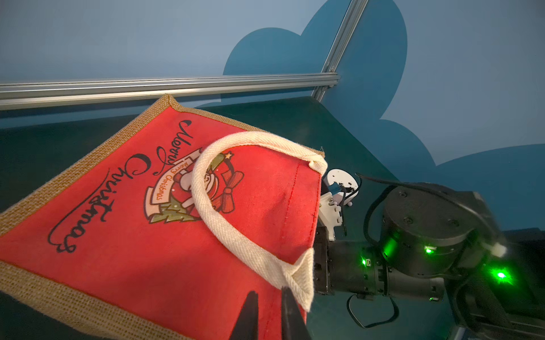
Looking down the gripper's axis, how far ahead of the tips is the canvas bag at [148, 235]?
=> 7.2 centimeters
The canvas bag at [148, 235]: left or right of the hand?
=> left
